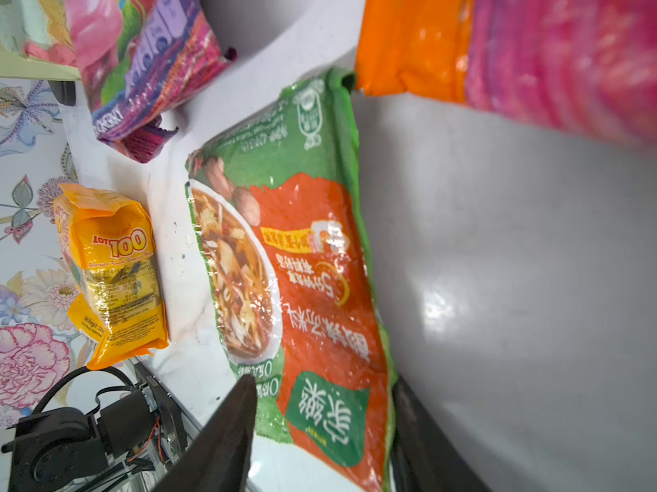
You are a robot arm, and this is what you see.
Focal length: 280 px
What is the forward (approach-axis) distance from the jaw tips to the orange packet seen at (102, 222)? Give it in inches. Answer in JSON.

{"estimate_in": 6.0}

